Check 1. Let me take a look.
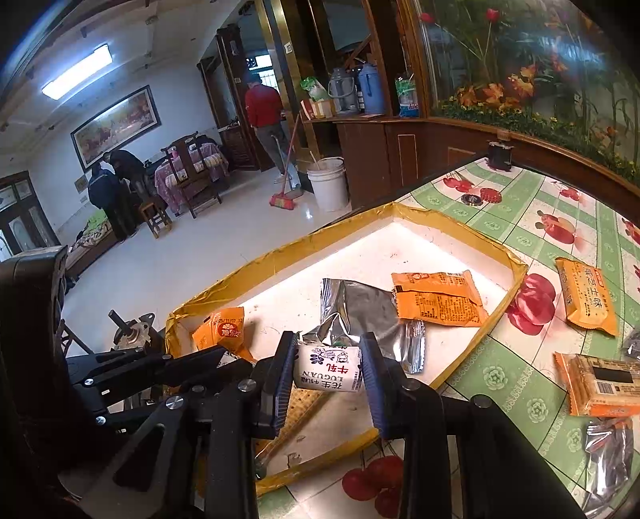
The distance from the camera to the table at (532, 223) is twenty-six centimetres.
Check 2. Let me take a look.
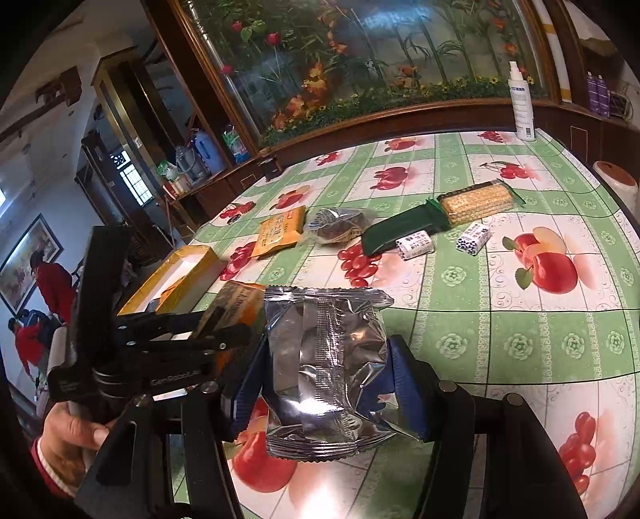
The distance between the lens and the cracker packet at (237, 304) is twenty-one centimetres.
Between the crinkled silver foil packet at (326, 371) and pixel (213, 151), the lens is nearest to the crinkled silver foil packet at (326, 371).
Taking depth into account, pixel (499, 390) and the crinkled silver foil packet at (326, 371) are eleven centimetres apart.
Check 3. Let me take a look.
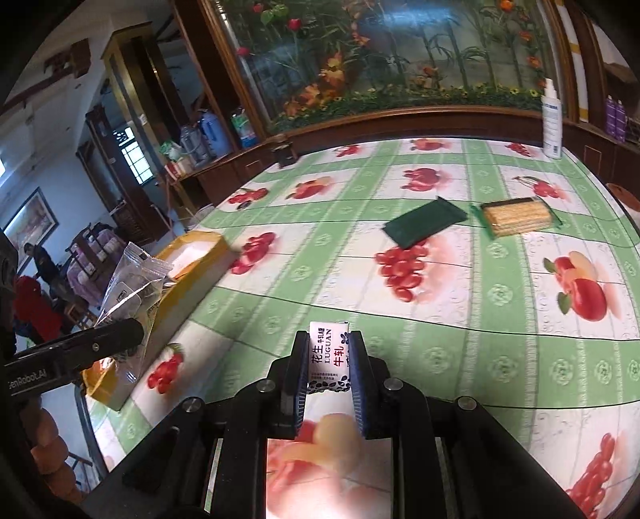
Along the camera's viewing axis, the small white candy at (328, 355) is eleven centimetres out.
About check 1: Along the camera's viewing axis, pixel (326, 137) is one hundred eighty-four centimetres out.
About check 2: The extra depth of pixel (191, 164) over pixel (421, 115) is fifty-five centimetres.
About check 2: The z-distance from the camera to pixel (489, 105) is seventy-four centimetres.
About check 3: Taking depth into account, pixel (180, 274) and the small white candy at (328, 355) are thirty centimetres apart.
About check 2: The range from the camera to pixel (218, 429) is six centimetres.
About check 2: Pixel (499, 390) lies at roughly eleven centimetres from the camera.
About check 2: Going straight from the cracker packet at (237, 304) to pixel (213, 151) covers one hundred sixty-nine centimetres.
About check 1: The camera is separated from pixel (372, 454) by thirteen centimetres.
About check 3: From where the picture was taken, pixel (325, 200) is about thirty-eight centimetres away.
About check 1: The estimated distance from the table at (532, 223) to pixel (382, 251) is twenty-four centimetres.
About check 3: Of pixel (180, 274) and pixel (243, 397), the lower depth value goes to pixel (243, 397).
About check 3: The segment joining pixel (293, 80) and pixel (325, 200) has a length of one hundred nineteen centimetres.
